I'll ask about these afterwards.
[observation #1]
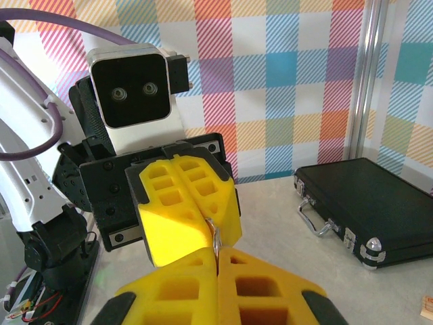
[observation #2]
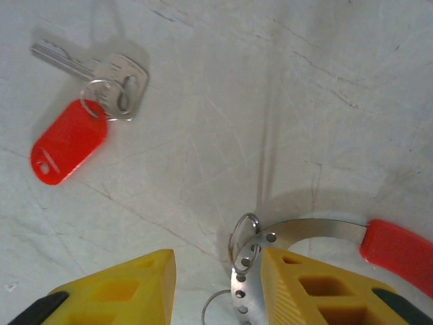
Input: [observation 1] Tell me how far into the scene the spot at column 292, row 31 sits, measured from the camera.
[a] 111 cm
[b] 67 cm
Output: b
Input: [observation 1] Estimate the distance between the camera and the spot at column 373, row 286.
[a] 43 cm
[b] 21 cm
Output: a
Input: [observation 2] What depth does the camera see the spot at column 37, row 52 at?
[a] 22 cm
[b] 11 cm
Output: b
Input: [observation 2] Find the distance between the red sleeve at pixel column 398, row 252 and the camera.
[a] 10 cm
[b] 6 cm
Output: a
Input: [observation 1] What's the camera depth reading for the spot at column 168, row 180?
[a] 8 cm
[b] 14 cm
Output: b
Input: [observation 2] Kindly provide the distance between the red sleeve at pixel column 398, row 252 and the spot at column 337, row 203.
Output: 3 cm
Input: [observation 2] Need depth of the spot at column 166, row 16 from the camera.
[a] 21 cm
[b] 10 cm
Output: b
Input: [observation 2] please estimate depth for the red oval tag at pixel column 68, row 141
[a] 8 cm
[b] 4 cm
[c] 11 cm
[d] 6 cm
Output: c
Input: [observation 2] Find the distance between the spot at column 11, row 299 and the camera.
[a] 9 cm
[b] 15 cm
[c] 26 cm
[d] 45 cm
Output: b
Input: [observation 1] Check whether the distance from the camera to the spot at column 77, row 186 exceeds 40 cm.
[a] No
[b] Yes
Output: a
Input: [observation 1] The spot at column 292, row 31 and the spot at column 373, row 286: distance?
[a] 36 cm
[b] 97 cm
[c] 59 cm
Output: c
